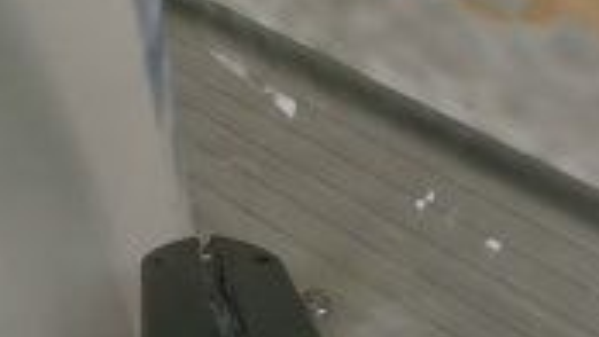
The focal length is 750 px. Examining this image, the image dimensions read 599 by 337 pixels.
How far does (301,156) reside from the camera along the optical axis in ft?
0.734

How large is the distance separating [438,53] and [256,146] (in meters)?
0.055

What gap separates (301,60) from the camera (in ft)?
0.799

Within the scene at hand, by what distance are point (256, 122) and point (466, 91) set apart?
0.059 meters

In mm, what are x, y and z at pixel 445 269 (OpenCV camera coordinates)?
(37, 27, 206)

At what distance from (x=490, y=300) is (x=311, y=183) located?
0.184 ft

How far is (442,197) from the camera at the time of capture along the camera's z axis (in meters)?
0.218

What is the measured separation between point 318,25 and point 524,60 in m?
0.061

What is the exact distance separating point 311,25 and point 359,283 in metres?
0.084

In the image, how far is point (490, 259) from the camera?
0.684 feet

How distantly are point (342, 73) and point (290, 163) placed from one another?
0.036 meters

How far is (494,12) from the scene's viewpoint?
202mm

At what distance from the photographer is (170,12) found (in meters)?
0.253

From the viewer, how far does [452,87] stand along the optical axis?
8.97 inches

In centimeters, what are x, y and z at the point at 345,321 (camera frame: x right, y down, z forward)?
(1.1, 3.9, 19.5)

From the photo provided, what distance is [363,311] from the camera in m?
0.197

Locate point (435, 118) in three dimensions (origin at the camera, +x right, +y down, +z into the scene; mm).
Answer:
(38, -14, 233)

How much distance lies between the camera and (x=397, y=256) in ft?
0.680
